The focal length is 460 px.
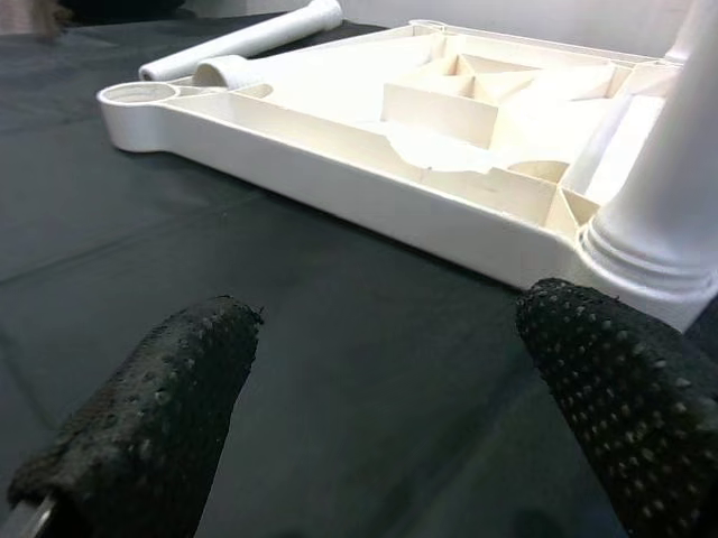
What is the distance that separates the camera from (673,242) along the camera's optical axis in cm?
15.6

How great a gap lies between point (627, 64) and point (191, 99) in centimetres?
38.5

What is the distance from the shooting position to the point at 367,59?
1.401 ft

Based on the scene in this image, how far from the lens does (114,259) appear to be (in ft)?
0.748

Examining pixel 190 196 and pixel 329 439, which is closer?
pixel 329 439

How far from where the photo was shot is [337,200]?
0.262 meters

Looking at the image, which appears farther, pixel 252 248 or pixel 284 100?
pixel 284 100

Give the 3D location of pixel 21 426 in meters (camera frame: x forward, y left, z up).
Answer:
(0.154, 0.115, -0.053)

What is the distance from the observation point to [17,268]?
0.709 feet

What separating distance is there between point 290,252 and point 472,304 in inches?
3.83

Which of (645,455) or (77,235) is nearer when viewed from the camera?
(645,455)

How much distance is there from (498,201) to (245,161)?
0.522 ft

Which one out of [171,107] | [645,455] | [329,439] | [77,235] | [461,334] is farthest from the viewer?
[171,107]

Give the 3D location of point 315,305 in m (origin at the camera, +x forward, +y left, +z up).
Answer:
(0.210, 0.021, -0.017)

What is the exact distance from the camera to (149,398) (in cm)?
6.1

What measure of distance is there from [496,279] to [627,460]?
0.164 meters

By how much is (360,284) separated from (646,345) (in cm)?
16.3

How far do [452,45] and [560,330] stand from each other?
1.643 ft

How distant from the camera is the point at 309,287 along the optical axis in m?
0.220

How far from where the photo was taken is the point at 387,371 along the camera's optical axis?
0.182m

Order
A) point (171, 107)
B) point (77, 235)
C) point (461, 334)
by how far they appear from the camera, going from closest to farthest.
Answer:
point (461, 334)
point (77, 235)
point (171, 107)

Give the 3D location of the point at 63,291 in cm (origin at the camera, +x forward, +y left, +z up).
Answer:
(20.7, 13.6, -1.1)

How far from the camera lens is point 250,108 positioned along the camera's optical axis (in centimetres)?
31.2
